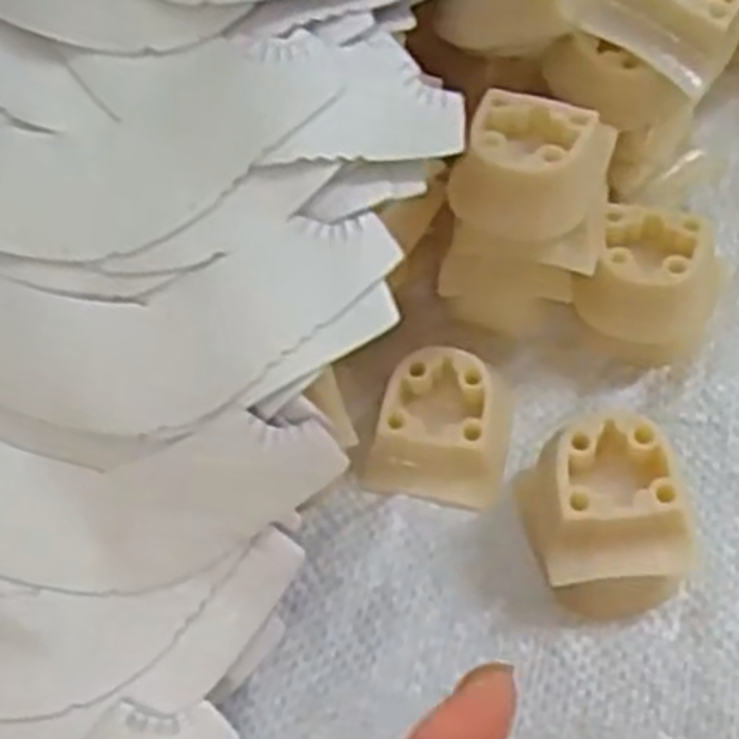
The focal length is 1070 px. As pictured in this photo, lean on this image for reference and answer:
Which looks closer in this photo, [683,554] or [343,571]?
[683,554]

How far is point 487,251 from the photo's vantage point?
0.30m

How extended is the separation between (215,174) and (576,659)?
150 mm

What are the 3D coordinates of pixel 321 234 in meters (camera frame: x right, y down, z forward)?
(-0.011, -0.031, 0.252)

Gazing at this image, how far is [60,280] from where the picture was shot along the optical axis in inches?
10.31

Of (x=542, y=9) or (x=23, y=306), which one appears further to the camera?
(x=542, y=9)

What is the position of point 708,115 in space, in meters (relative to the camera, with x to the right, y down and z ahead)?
(0.113, -0.085, 0.354)

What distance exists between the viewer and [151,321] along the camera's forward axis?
0.837 ft

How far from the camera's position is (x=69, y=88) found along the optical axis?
0.876 ft

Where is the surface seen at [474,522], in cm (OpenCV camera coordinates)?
(2.9, 4.2, 29.1)

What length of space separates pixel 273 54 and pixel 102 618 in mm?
141

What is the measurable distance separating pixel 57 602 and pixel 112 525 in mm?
24

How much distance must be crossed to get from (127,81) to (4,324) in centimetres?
6.5

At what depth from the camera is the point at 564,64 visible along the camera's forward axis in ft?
1.01

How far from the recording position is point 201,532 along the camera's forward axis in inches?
10.04

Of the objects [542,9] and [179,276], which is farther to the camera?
[542,9]

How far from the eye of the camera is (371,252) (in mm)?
247

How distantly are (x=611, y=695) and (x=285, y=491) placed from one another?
98mm

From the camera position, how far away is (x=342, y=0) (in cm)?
26.3

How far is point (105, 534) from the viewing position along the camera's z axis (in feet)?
0.85
